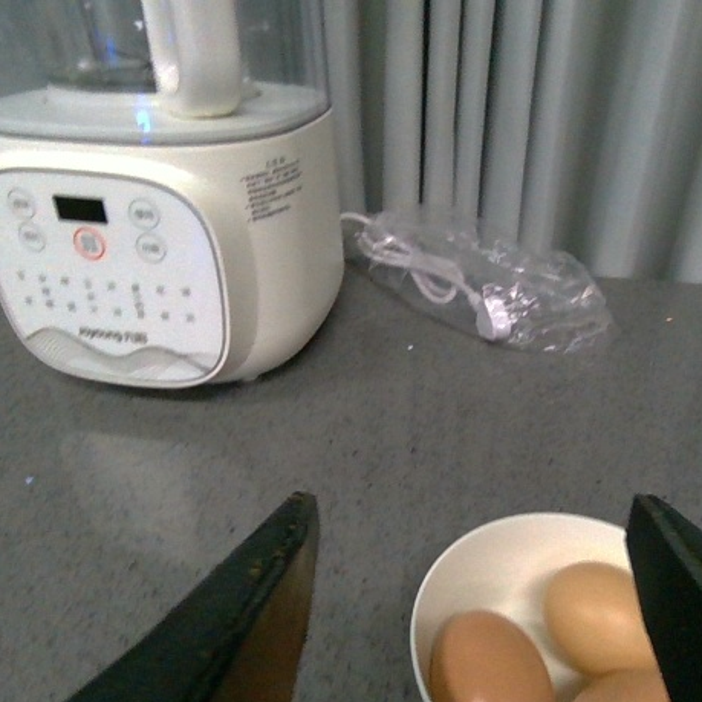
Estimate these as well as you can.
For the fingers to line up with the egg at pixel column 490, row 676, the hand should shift 1.7 cm to the right.
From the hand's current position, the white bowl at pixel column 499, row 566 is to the right.
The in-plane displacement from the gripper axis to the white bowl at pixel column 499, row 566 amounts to 2.8 cm to the right and 12.8 cm down.
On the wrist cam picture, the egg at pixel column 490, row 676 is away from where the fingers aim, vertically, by 12.0 cm down.
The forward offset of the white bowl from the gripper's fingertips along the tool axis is 10.6 cm.
